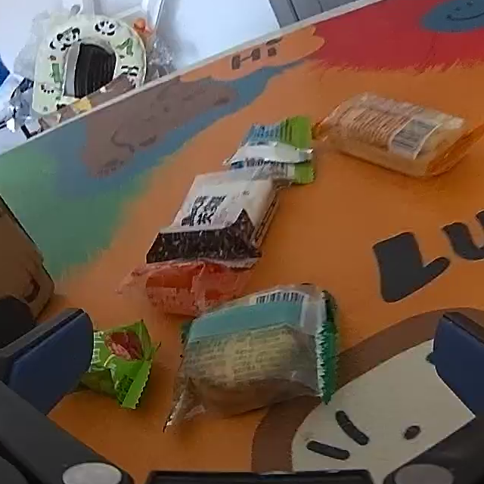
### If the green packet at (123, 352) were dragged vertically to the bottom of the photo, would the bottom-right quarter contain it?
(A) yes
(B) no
B

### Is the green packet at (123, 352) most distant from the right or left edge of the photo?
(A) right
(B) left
A

